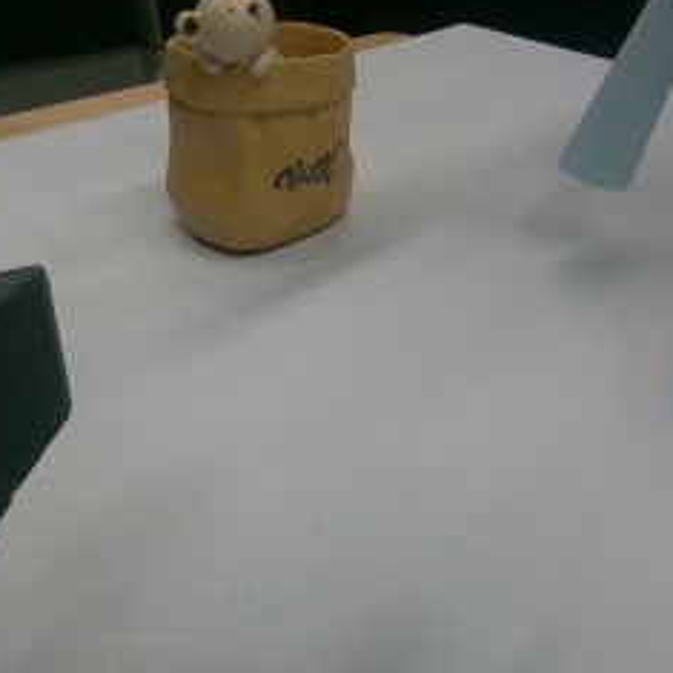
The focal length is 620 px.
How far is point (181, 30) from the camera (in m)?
0.211
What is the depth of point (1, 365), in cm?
7.2
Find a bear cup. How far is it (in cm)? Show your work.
Position in the image: (259, 184)
Edges: (170, 137), (347, 137)
Size in pixels = 347 − 170 = 177 px
Physical size ≈ 7.4 cm
Distance from the camera = focal length × physical size / size in pixels = 620 × 7.4 / 177 = 25.9 cm
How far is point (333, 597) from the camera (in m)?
0.146
